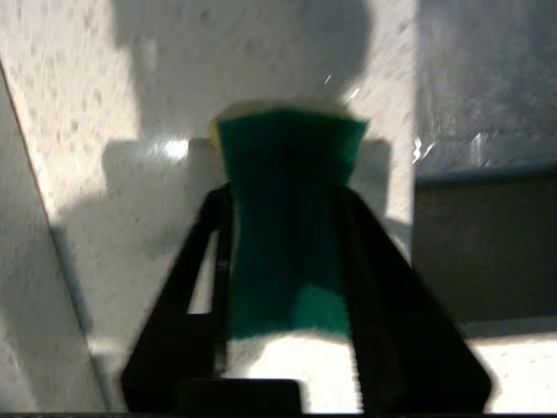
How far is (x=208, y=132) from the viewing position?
15.0 cm

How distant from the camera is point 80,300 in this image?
0.560 ft

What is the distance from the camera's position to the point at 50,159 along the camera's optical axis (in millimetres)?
149

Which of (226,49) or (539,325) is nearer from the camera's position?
(226,49)

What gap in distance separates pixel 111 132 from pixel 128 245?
5.0 cm

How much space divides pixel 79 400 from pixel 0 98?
136mm

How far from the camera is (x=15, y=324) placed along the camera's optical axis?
0.131 metres

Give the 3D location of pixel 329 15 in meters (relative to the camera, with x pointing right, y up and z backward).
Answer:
(0.018, 0.069, -0.138)

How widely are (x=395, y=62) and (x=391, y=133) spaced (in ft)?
0.085

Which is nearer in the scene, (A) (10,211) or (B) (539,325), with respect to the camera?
(A) (10,211)

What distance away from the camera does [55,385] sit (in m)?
0.152

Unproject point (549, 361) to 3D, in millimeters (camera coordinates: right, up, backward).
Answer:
(129, -73, -189)

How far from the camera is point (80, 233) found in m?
0.160

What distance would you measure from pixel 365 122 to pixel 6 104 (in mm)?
138

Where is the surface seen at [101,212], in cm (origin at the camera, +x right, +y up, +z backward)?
(-7.7, -0.1, -15.8)

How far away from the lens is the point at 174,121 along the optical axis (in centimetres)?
14.8

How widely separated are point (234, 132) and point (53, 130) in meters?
0.075

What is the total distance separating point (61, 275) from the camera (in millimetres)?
162

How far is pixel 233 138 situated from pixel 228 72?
2.6 centimetres

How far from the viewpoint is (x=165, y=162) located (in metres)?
0.153
